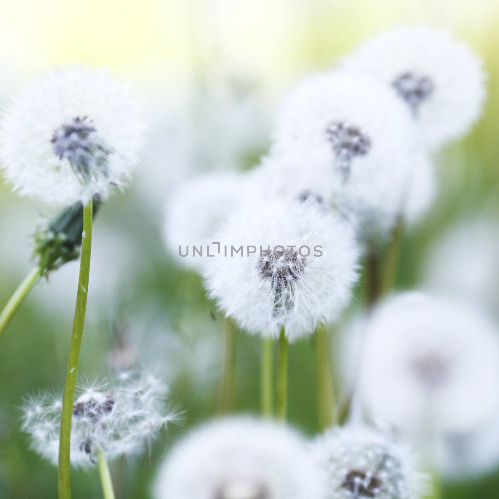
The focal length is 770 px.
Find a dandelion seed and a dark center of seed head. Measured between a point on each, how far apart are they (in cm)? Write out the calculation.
Dandelion seed: at (351, 151), depth ≈ 24.6 cm
Dark center of seed head: at (81, 148), depth ≈ 20.3 cm
Difference across the image ≈ 7.7 cm
Depth difference = 24.6 - 20.3 = 4.3 cm
Distance = √(difference across the image² + depth difference²) = √(7.7² + 4.3²) = 8.8 cm
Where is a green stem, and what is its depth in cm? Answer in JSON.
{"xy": [324, 380], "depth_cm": 24.8}
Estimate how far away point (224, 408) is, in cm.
26.7
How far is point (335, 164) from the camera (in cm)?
24.5
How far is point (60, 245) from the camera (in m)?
0.22
